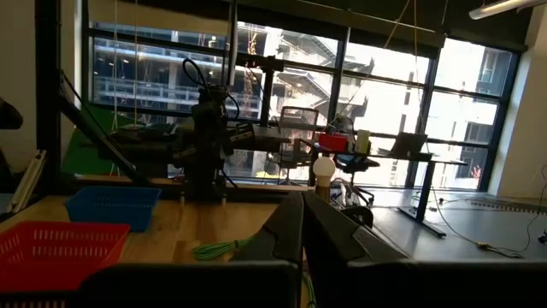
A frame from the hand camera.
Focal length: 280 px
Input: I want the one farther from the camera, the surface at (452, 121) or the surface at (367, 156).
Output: surface at (452, 121)
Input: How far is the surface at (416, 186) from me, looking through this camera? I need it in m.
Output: 4.18
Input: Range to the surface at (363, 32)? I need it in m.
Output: 3.75
